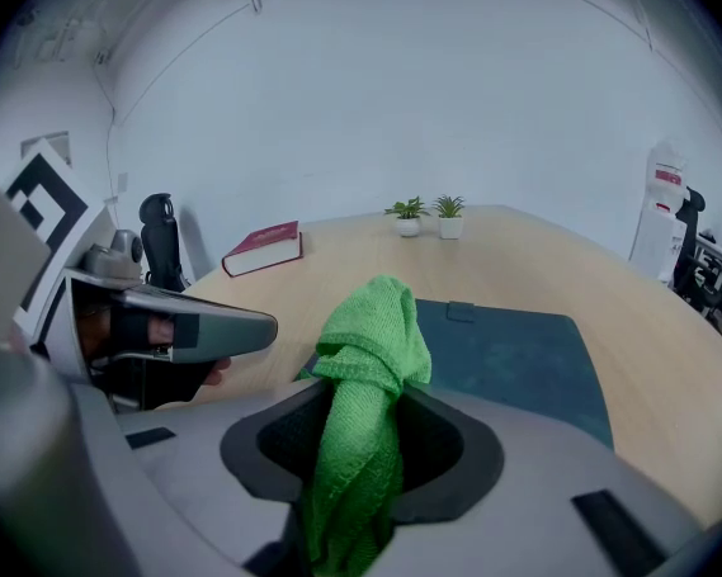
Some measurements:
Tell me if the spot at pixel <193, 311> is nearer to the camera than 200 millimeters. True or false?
True.

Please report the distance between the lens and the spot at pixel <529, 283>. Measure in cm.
Around 20.6 centimeters.

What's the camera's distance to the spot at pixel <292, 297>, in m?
The camera is 0.270 meters from the spot at pixel <292, 297>.

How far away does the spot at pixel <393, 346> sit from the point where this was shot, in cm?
About 9.4 centimeters.

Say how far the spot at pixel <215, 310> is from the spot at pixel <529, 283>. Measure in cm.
I get 32.8 centimeters.

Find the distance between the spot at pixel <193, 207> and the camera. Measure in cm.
Close to 103.4 centimeters.

